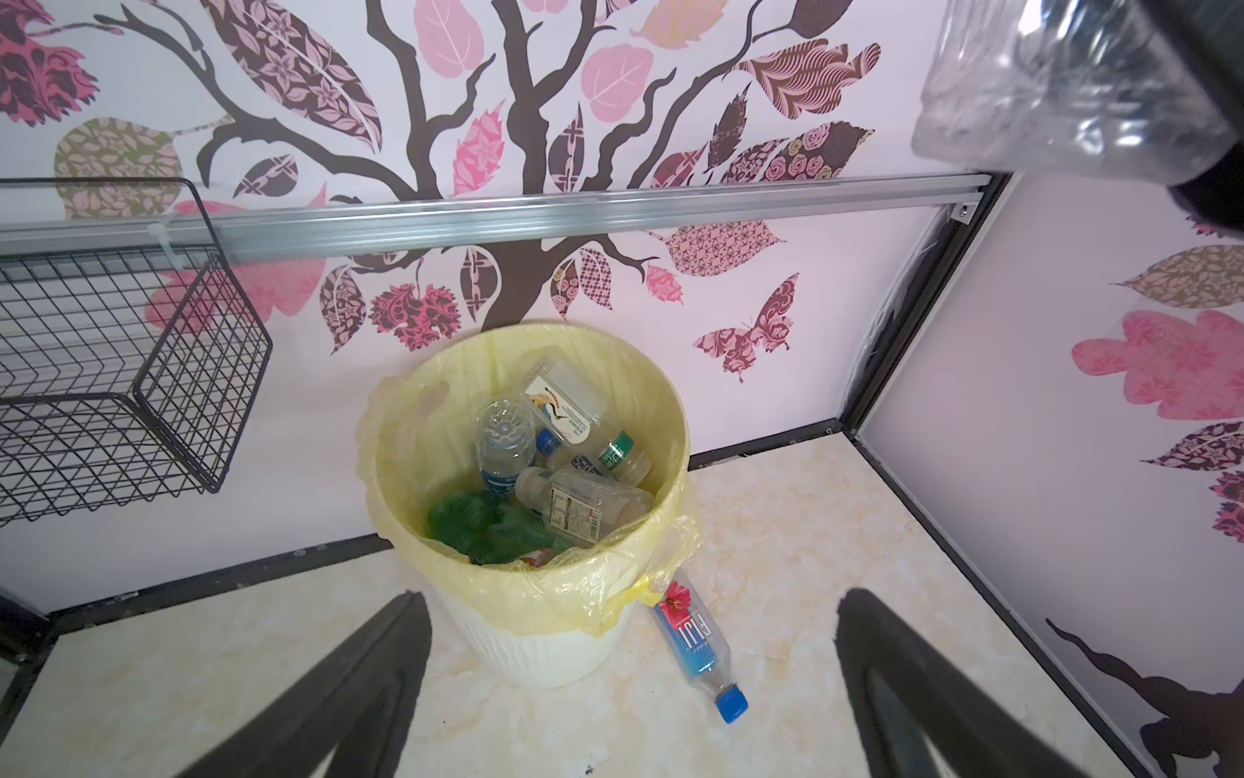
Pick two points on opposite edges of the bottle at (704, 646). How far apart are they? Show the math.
Physical size ≈ 5.5 cm
Edges: (679, 661), (723, 636)
Apparent size = √((723 - 679)² + (661 - 636)²) = 51 px
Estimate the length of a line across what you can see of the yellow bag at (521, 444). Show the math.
Physical size ≈ 28.3 cm
Edges: (507, 327), (544, 634)
Apparent size = √((544 - 507)² + (634 - 327)²) = 309 px
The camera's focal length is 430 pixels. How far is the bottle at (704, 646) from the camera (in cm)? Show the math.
Depth = focal length · physical size / apparent size = 430 · 5.5 / 51 = 46.4 cm
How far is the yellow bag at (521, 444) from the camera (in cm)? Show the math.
Depth = focal length · physical size / apparent size = 430 · 28.3 / 309 = 39.4 cm
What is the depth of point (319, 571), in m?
0.56
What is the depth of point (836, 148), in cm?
50.1
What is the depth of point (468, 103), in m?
0.35
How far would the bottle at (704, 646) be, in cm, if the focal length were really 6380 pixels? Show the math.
Depth = focal length · physical size / apparent size = 6380 · 5.5 / 51 = 688.0 cm
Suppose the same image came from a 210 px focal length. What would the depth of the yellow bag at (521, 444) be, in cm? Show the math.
Depth = focal length · physical size / apparent size = 210 · 28.3 / 309 = 19.2 cm
